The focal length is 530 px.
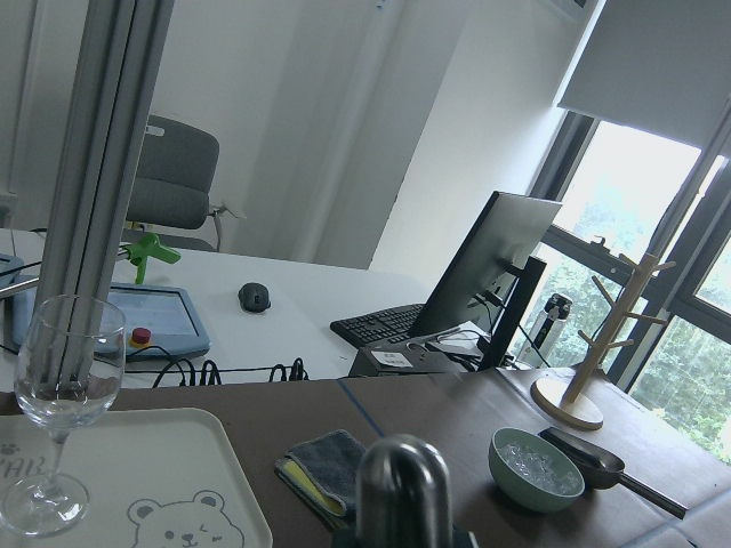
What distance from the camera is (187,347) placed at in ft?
3.018

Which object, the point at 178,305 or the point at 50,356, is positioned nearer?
the point at 50,356

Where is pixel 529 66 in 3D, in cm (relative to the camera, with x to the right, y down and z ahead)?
(76.6, -98.9, 249.3)

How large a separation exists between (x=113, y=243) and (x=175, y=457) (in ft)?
0.781

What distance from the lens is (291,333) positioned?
1170mm

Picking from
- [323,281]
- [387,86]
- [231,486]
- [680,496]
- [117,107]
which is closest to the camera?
[117,107]

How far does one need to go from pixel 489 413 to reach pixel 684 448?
49.5 centimetres

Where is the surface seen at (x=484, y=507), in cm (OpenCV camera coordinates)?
(15.5, 30.1, 69.3)

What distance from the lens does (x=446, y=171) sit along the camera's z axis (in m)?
2.527

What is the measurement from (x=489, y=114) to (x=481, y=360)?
1.556 m

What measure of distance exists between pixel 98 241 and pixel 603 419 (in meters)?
0.999

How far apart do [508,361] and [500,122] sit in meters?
1.608

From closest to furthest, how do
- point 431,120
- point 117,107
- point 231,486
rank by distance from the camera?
1. point 117,107
2. point 231,486
3. point 431,120

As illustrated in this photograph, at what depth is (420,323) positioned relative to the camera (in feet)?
3.329

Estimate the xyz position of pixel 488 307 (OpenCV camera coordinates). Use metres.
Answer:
(0.292, 0.073, 1.271)

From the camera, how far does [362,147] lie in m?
2.615

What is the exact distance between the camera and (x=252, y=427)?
0.672 meters

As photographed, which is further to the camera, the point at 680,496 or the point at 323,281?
the point at 323,281

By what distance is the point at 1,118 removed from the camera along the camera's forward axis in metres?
2.105

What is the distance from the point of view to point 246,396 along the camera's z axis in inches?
28.51

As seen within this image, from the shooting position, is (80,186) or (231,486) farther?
(231,486)

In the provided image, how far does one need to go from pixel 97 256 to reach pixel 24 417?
18.6 centimetres

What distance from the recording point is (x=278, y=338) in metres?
1.129
